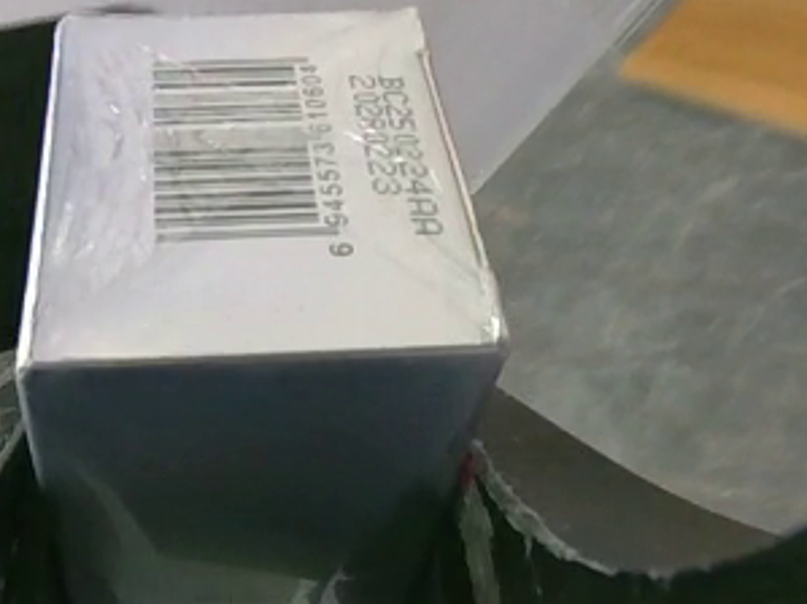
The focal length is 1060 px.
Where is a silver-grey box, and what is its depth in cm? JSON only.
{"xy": [263, 333], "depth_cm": 7.7}
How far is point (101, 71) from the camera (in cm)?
9.9
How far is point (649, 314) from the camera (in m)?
0.59
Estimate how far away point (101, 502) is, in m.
0.09
